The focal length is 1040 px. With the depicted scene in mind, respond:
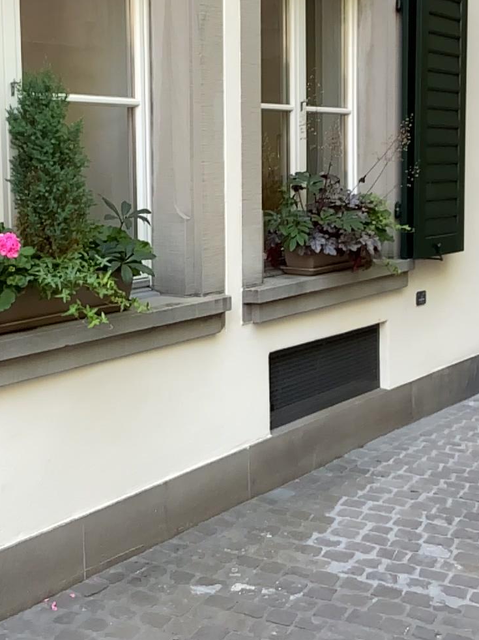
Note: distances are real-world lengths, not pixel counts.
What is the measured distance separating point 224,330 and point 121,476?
782 mm

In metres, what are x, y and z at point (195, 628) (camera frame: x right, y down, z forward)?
(-0.14, 0.93, 3.23)

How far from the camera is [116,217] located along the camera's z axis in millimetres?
3793

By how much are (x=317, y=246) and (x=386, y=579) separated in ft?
5.37

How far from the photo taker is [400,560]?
3799mm

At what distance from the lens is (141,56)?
3.93 meters

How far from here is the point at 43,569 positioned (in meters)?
3.44

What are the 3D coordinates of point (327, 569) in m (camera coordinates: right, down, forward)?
(0.30, 0.87, 3.69)

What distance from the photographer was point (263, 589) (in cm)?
352

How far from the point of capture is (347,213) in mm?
4975

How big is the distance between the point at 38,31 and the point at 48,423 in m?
1.69

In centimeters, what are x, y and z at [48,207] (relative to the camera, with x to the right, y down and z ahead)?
(-63, -37, 339)

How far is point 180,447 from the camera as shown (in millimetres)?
4036

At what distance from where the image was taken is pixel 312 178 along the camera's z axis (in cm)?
497

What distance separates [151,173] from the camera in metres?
4.01
